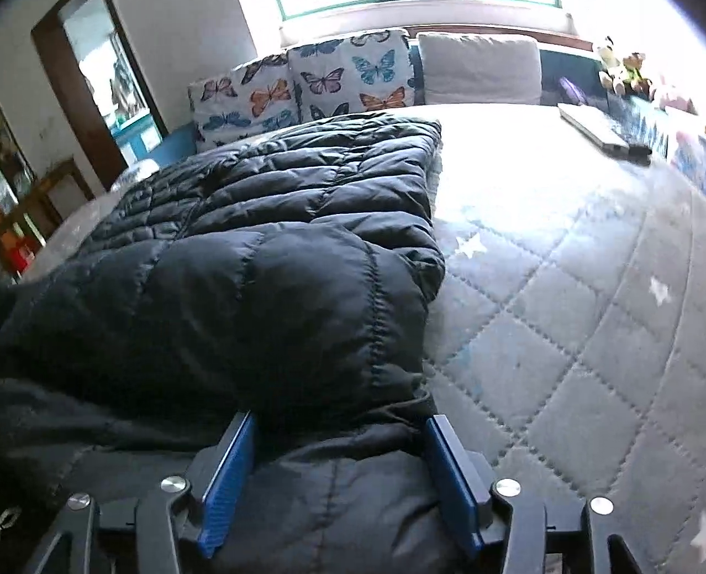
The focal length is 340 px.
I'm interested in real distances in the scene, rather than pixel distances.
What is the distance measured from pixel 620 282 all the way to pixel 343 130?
29.3 cm

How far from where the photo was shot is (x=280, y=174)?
0.280m

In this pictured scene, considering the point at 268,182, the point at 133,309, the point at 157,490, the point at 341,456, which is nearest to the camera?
the point at 157,490

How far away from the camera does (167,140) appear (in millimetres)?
1506

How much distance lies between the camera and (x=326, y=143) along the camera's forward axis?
320 millimetres

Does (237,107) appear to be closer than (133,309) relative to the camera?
No

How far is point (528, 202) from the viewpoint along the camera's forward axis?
244 mm

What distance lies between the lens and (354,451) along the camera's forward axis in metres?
0.109

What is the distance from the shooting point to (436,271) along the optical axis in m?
0.163

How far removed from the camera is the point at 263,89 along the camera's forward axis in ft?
4.989

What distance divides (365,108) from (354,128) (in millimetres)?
1357

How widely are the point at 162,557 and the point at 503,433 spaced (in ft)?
0.437

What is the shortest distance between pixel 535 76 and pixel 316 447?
6.286 feet

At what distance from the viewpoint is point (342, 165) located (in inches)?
11.02

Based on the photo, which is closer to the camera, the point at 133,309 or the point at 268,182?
the point at 133,309

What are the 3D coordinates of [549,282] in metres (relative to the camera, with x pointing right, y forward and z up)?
(0.120, 0.182, 0.006)

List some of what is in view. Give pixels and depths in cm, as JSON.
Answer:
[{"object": "coat", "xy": [257, 258], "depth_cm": 13.5}]

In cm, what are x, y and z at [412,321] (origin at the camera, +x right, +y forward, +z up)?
(2.3, 13.1, -1.3)
